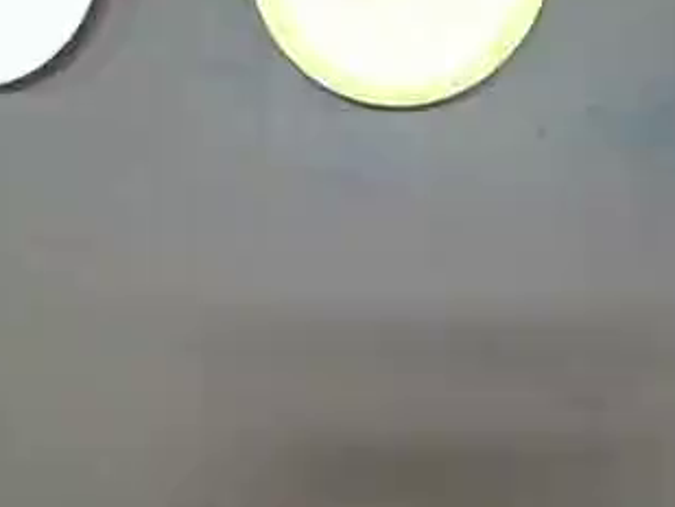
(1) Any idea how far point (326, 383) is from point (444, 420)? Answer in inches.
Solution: ~3.4 in.
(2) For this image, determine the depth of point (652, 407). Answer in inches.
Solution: ~22.0 in.
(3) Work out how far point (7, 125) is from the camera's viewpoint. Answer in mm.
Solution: ~584 mm.
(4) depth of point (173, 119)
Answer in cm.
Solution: ~57.3 cm.
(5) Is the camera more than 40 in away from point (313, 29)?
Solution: No.
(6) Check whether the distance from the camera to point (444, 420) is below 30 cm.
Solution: No.
